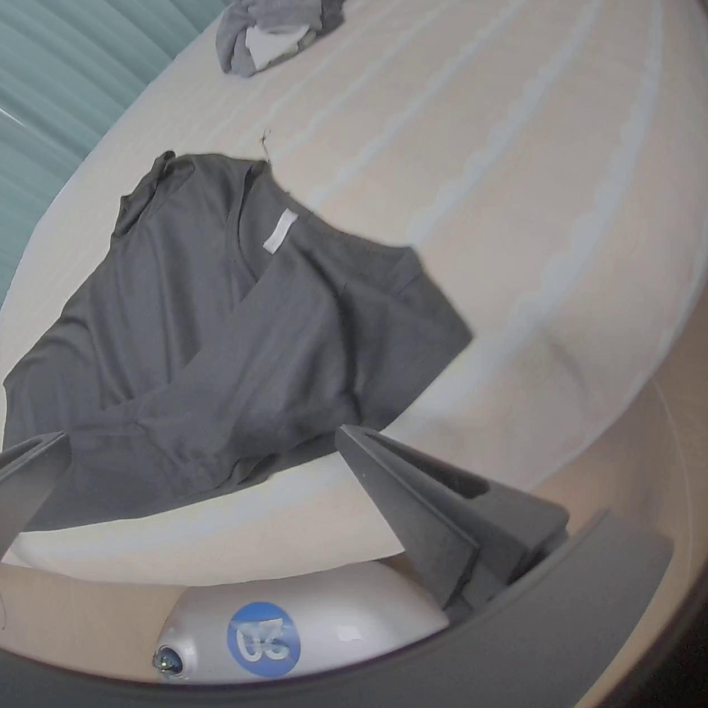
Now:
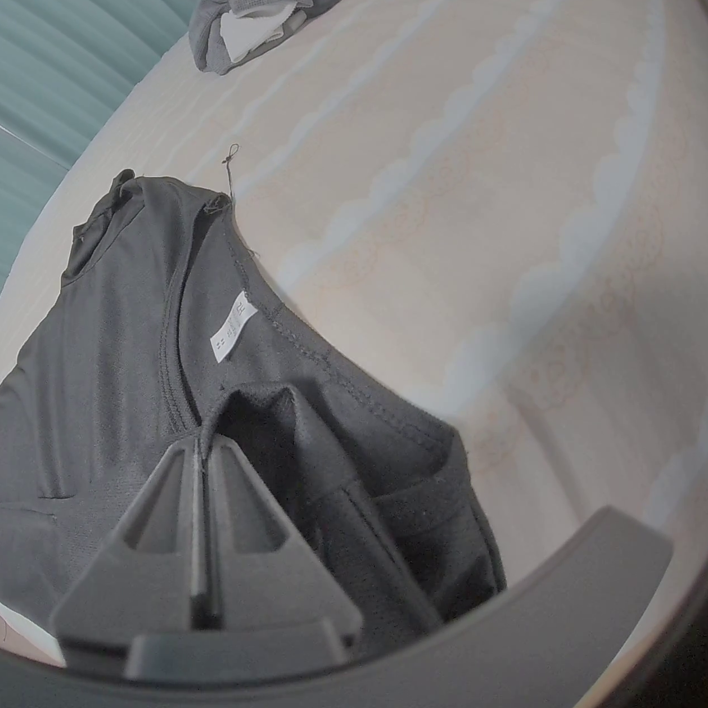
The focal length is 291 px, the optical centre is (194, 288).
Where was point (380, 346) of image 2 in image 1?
[371, 225]
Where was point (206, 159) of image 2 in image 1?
[243, 140]
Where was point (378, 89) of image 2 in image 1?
[367, 93]
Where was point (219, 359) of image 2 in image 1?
[272, 252]
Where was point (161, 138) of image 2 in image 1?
[195, 126]
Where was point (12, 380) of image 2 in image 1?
[55, 331]
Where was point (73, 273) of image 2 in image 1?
[122, 232]
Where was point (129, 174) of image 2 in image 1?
[170, 154]
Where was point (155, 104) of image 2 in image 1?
[180, 100]
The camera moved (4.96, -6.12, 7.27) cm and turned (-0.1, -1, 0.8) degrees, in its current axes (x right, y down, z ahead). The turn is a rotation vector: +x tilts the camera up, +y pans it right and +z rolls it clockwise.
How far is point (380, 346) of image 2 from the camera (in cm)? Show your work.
In image 1: (371, 225)
Lens distortion: too large to triangulate
Depth by eye ≈ 8.9 cm
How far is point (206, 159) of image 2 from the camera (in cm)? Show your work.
In image 1: (243, 140)
Lens distortion: too large to triangulate
Depth by eye ≈ 23.7 cm
